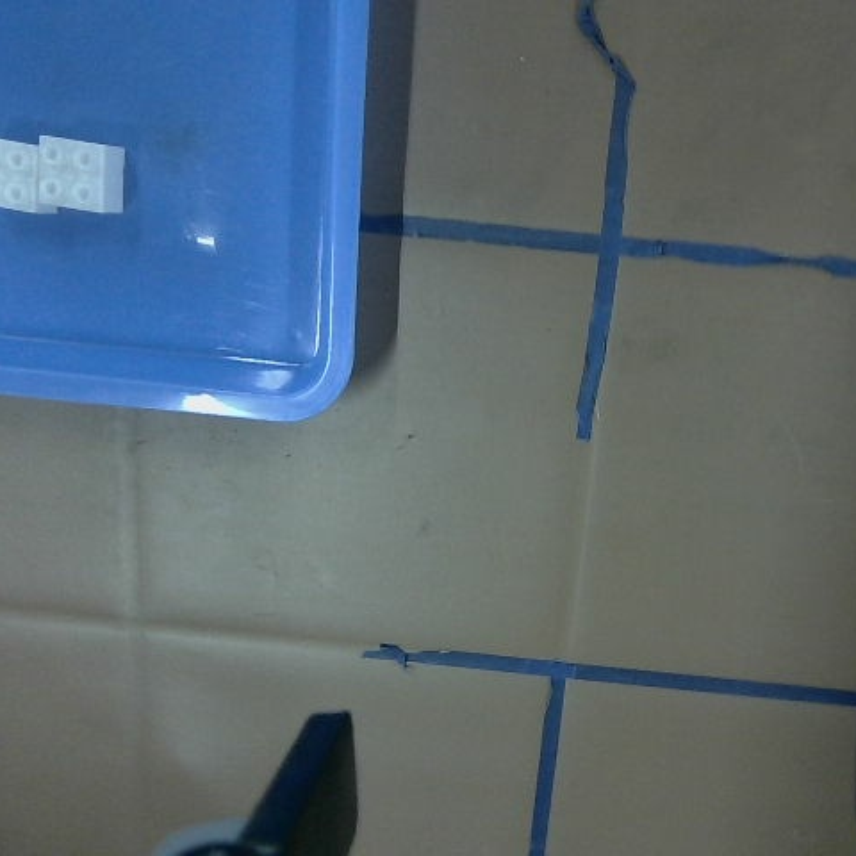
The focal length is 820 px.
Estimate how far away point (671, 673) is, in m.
0.471
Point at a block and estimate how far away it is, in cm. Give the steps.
Pixel: (79, 173)
Edge pixels: (75, 209), (86, 144)
Size in pixels = √((86 - 75)² + (209 - 144)²) = 66 px
True size ≈ 3.1 cm
Distance from the camera = focal length · true size / size in pixels = 820 · 3.1 / 66 = 38.5 cm
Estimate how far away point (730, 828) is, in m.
0.496
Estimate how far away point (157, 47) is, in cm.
39.6
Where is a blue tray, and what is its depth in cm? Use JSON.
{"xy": [202, 302], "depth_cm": 42.6}
